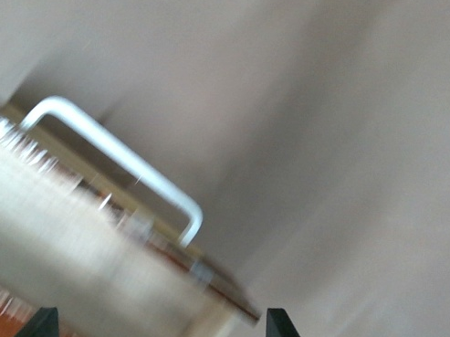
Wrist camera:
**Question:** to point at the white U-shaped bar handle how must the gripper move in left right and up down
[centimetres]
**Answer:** left by 9.3 cm, then up by 11.3 cm

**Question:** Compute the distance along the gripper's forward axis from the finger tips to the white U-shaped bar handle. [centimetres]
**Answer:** 13.2 cm

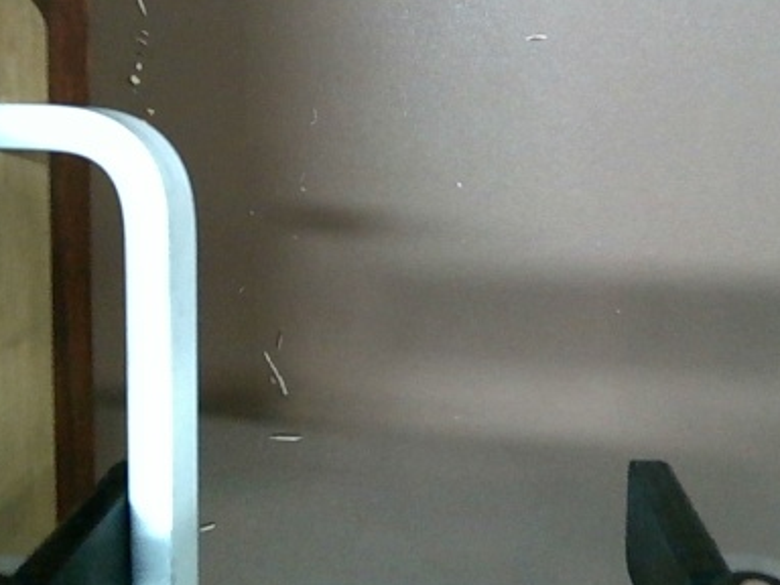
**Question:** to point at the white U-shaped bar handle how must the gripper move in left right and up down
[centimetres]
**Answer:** left by 3.8 cm, then up by 6.8 cm

